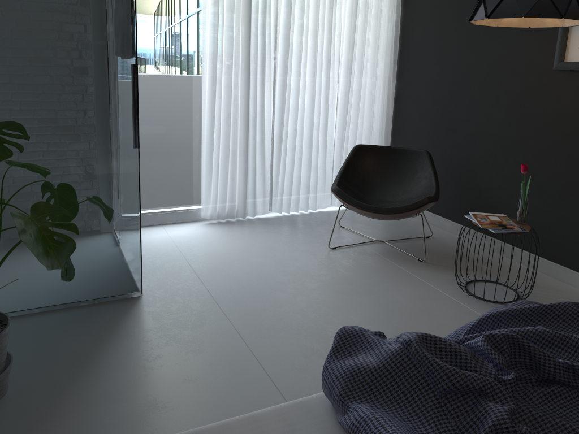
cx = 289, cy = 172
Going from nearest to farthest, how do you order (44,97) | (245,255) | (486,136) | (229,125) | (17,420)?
1. (17,420)
2. (44,97)
3. (245,255)
4. (486,136)
5. (229,125)

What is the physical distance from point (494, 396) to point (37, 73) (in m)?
2.27

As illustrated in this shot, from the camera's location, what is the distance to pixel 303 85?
422 centimetres

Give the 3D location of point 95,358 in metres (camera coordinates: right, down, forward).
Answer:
(-0.85, 0.82, 2.20)

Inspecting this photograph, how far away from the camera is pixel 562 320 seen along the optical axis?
4.71ft

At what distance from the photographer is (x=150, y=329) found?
2.45 m

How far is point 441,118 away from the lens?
413 cm

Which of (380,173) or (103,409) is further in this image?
(380,173)

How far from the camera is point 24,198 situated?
2436mm

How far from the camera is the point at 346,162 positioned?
3.96m

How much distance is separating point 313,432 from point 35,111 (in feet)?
6.43

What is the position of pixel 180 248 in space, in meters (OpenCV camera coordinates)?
(-0.77, 0.54, 3.52)

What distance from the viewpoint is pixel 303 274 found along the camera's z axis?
3165mm

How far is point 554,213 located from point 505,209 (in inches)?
15.2

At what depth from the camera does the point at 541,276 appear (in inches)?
130

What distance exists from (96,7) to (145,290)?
1545 mm

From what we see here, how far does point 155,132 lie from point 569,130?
9.52 feet

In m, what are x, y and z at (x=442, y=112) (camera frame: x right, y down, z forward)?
(1.26, -0.49, 4.12)

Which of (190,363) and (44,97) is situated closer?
(190,363)

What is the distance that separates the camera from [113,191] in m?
2.62

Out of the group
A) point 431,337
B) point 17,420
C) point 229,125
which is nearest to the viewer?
point 431,337

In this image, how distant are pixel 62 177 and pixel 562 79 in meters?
2.99
